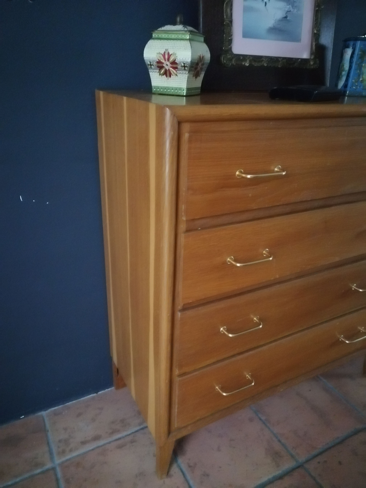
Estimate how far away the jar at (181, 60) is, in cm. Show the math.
Endpoints: (179, 14), (179, 95)
Actual size ≈ 20.2 cm
Size in the image = 95 - 14 = 81 px
Focal length ≈ 380 px
Distance = focal length · actual size / size in the image = 380 · 20.2 / 81 = 94.8 cm
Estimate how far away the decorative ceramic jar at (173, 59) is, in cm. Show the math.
Endpoints: (176, 24), (176, 95)
Actual size ≈ 17.8 cm
Size in the image = 95 - 24 = 71 px
Distance = focal length · actual size / size in the image = 380 · 17.8 / 71 = 95.3 cm
